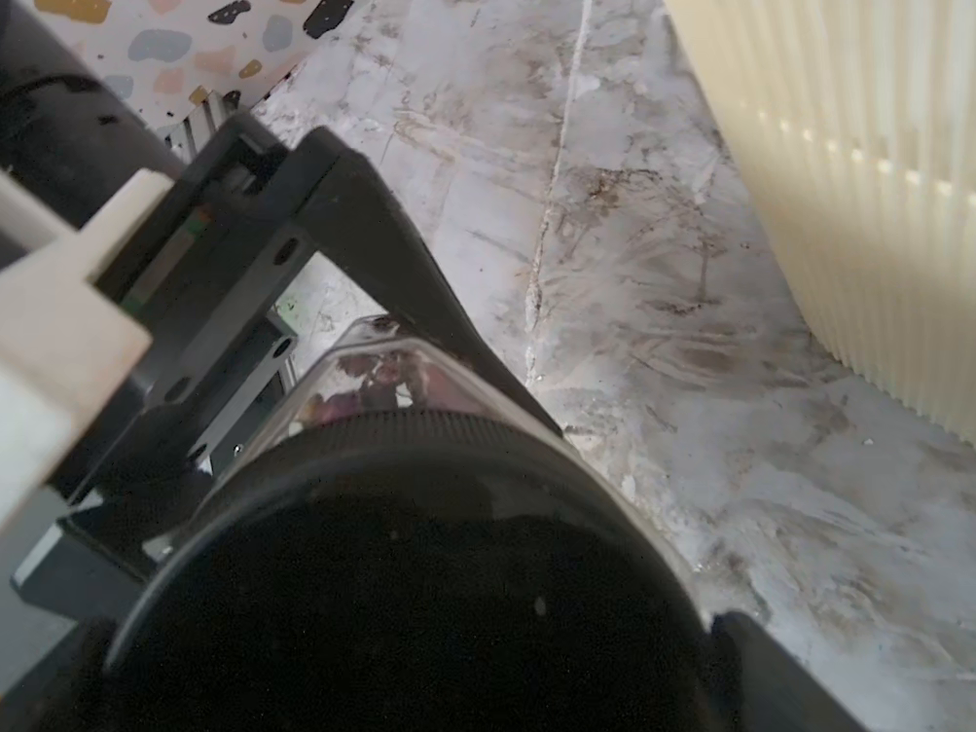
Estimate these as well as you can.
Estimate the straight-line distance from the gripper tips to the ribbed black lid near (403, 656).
0.019 metres
